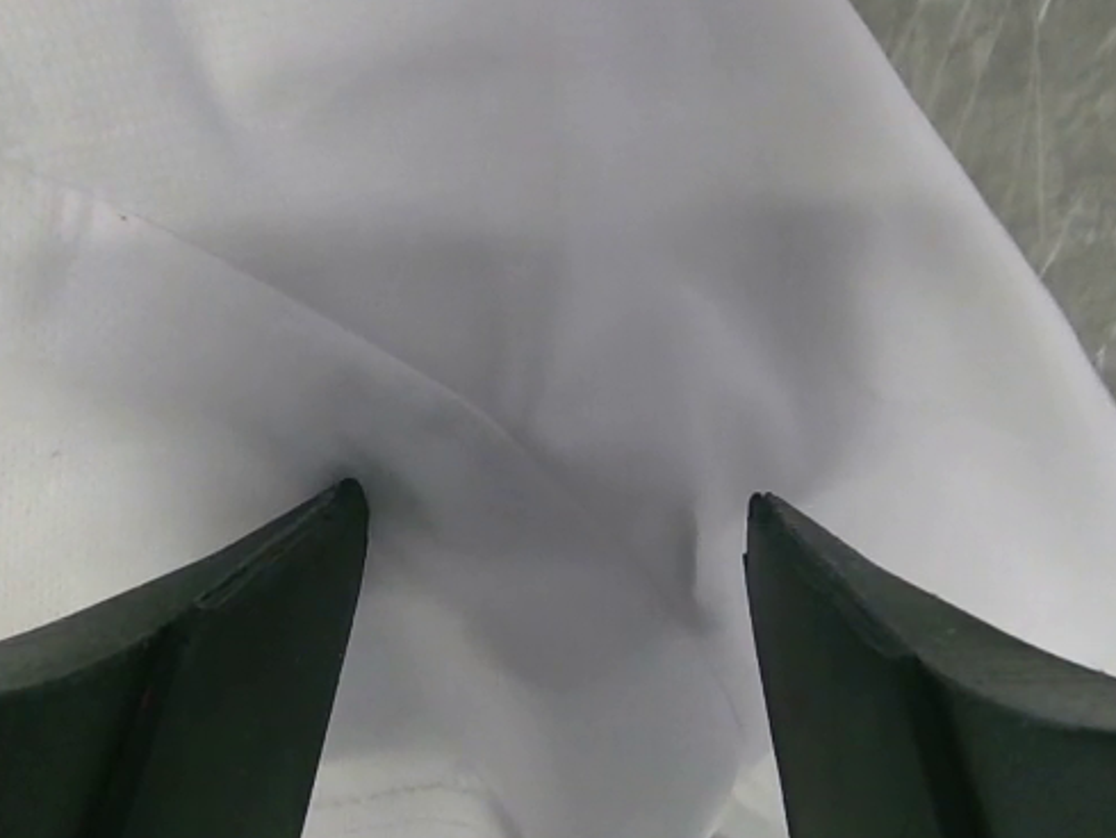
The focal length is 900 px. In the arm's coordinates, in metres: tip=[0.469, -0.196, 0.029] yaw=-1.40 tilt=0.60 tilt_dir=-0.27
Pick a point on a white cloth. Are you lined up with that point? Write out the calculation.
White cloth: pixel (502, 187)
Where the gripper would land if lowered vertically: (534, 478)
Offset right in the picture ≈ -0.005 m
Offset up in the picture ≈ 0.052 m
Picture right, in the arm's axes = (cos(yaw), sin(yaw)) = (cos(-1.40), sin(-1.40)) = (0.170, -0.985)
Picture up, in the arm's axes = (-sin(yaw), cos(yaw)) = (0.985, 0.170)
Move = offset right * picture right + offset up * picture up = -0.005 * (0.170, -0.985) + 0.052 * (0.985, 0.170) = (0.050, 0.014) m
Target = tip + move = (0.469, -0.196) + (0.050, 0.014) = (0.519, -0.182) m
Distance to move = sqrt(0.050^2 + 0.014^2) = 0.052 m
Lined up (within 0.02 m)? 0.052 >= 0.02, so no
